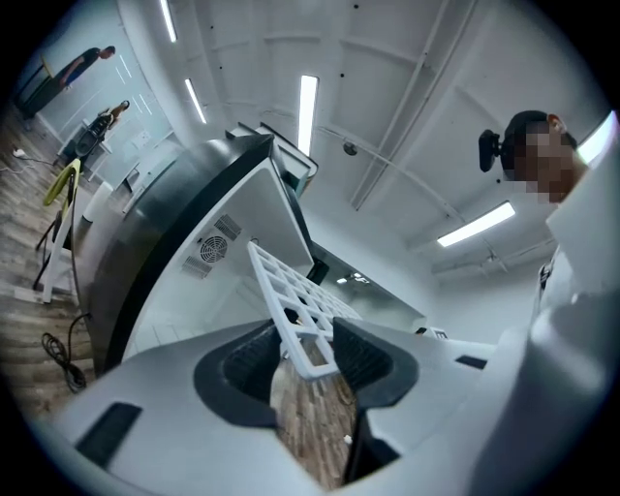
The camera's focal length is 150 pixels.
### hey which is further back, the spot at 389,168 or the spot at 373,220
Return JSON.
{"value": "spot at 373,220"}

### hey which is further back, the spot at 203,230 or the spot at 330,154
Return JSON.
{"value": "spot at 330,154"}

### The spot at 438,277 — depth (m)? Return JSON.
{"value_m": 2.86}

